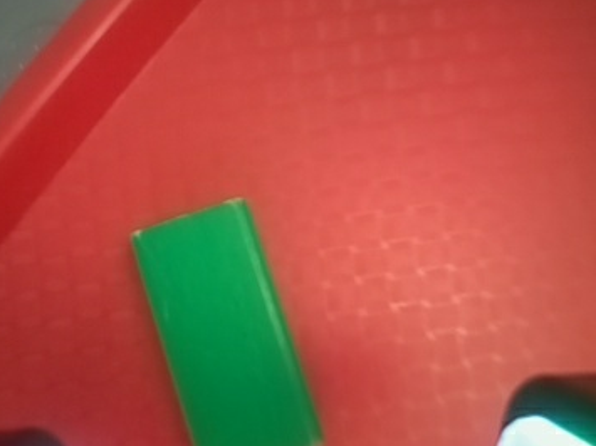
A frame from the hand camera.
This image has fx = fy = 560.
Prompt: From where this photo was taken, how far away is the green block at (227, 341)?
Response: 12.8 centimetres.

Prompt: Judging from the image, how far is the spot at pixel (380, 435) from the green block at (227, 341)?
Response: 4.6 centimetres.

Prompt: how far between the spot at pixel (91, 284) and the spot at pixel (101, 245)
Response: 1.0 centimetres.

Prompt: Quick one: depth of the spot at pixel (91, 284)?
Response: 14.0 centimetres.

Prompt: Please estimate how far the spot at pixel (360, 426) lies from the spot at pixel (360, 314).
Response: 2.8 centimetres.

Prompt: Depth to the spot at pixel (101, 245), please.
Response: 14.2 centimetres.

Prompt: The spot at pixel (203, 150) — depth?
Response: 14.7 centimetres.

